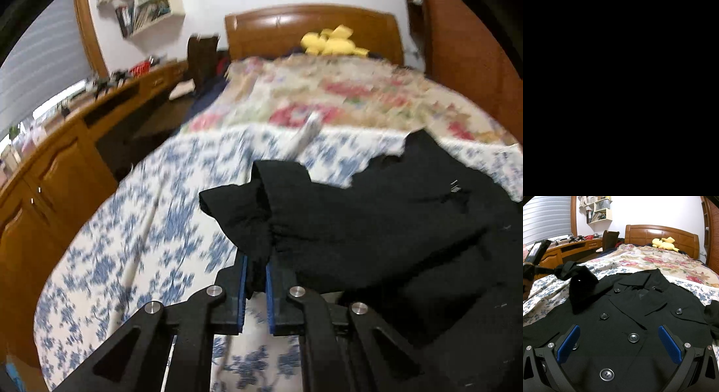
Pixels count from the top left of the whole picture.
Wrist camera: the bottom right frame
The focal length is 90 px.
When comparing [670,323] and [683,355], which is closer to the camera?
[683,355]

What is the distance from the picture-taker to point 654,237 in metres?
1.354

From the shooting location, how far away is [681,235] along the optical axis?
1.139 meters

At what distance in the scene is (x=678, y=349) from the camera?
6.1cm

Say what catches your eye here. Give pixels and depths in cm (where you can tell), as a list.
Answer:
- blue-flowered bedsheet (549, 292)
- black double-breasted coat (627, 316)
- wooden headboard (657, 233): 130.1 cm
- yellow plush toy (663, 242)
- floral quilt (650, 259)

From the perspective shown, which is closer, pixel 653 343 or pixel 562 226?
pixel 653 343

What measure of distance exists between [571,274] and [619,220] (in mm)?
1901

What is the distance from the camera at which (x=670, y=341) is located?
0.243 feet

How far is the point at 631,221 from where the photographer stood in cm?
139.3

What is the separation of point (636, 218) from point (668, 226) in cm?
62.3

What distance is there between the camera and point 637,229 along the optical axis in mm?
1396

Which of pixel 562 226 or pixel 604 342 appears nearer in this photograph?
pixel 604 342

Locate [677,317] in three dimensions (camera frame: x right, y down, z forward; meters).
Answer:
(0.131, 0.054, 0.183)

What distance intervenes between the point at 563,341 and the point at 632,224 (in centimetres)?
193.6

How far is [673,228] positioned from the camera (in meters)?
1.138

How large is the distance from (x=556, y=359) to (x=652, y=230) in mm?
1829

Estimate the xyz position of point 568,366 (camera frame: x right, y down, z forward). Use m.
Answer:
(-0.084, 0.117, 0.099)

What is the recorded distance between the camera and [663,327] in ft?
0.307
